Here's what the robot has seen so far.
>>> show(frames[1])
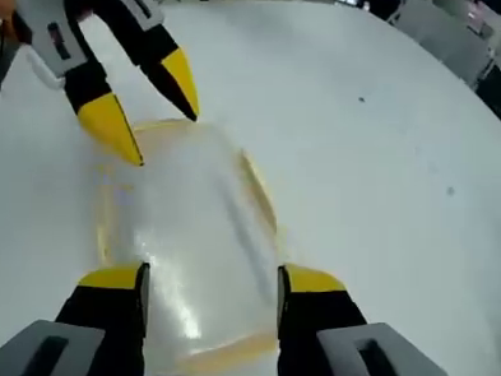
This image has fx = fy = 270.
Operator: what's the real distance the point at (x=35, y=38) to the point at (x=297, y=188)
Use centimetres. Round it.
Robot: 27 cm
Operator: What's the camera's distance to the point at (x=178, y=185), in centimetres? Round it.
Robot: 26 cm
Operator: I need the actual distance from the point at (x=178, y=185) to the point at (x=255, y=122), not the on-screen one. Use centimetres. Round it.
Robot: 13 cm
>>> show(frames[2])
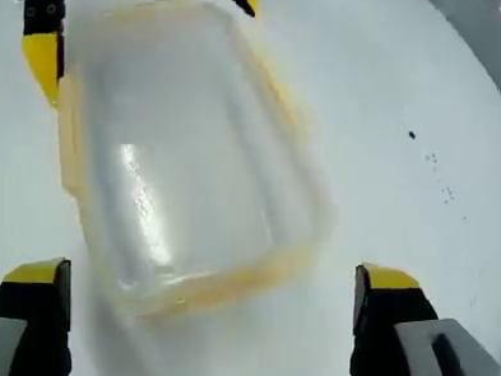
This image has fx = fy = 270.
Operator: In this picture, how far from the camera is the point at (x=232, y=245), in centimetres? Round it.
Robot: 18 cm
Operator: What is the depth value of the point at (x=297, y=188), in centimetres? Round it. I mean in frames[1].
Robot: 29 cm
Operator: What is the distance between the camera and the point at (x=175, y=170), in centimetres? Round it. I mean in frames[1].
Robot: 27 cm
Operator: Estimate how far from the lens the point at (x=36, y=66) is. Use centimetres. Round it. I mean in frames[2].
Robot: 10 cm
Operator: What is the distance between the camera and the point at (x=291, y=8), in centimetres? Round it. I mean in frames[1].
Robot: 67 cm
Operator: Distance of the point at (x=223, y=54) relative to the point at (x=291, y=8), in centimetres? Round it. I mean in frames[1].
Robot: 42 cm
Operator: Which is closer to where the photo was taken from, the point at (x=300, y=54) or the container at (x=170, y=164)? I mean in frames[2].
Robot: The container at (x=170, y=164)
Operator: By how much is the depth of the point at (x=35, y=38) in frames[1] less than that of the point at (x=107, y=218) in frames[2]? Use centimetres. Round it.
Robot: 7 cm
